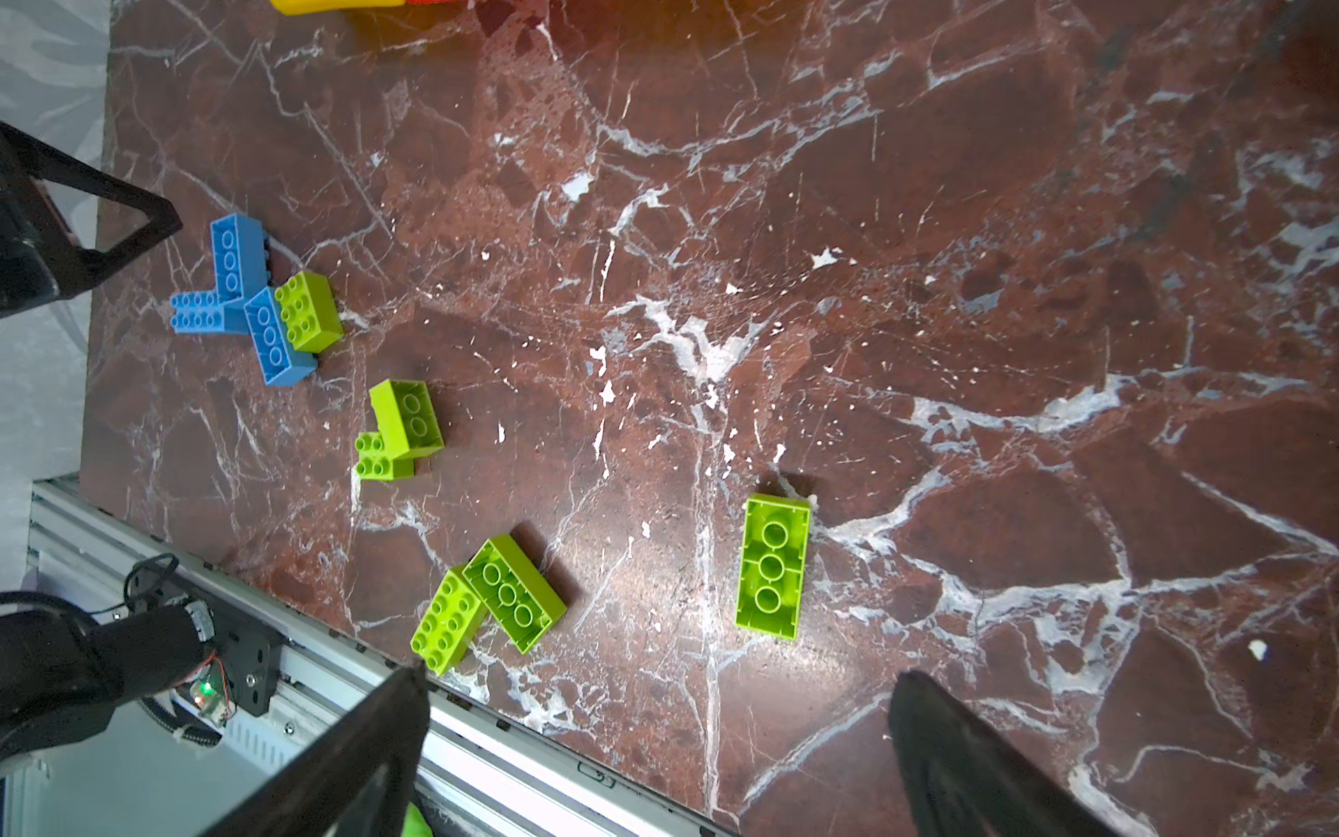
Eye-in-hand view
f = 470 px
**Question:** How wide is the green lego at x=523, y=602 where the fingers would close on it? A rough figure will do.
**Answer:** approx. 4cm

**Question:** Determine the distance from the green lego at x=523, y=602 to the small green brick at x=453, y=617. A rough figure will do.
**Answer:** approx. 5cm

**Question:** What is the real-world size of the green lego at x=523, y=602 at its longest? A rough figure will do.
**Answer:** approx. 7cm

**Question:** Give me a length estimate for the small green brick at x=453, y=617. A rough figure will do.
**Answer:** approx. 6cm

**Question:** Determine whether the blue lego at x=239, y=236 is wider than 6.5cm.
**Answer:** nope

